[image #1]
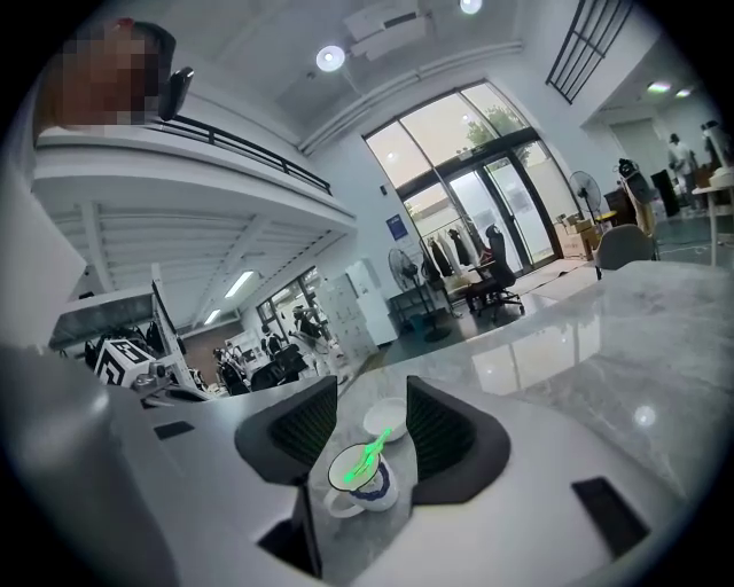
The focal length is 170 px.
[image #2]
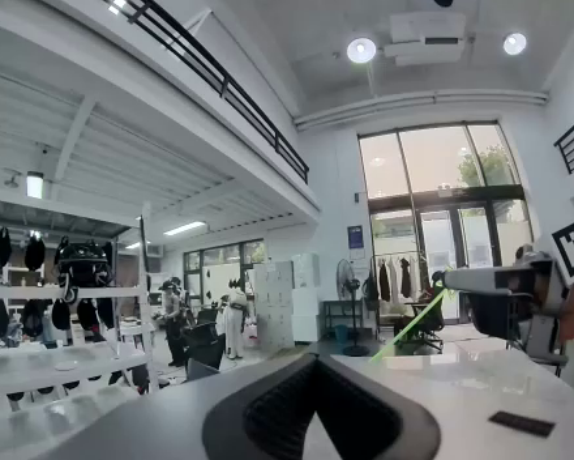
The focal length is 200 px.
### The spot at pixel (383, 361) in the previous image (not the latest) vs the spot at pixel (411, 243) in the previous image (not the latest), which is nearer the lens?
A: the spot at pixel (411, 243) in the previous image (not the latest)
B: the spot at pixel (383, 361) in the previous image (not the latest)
B

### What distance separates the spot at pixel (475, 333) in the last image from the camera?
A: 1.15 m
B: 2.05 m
B

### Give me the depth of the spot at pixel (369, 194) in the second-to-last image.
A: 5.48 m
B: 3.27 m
B

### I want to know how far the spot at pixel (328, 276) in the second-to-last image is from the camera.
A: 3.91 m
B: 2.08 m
A

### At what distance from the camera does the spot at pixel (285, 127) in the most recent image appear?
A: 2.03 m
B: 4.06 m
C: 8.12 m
B

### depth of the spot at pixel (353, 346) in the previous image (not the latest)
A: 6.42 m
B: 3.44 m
B

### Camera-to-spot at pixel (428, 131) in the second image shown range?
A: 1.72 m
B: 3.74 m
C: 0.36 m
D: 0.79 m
B

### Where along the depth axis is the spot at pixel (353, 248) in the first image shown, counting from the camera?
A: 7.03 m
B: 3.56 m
B

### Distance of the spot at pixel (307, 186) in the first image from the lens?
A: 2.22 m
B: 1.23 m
A

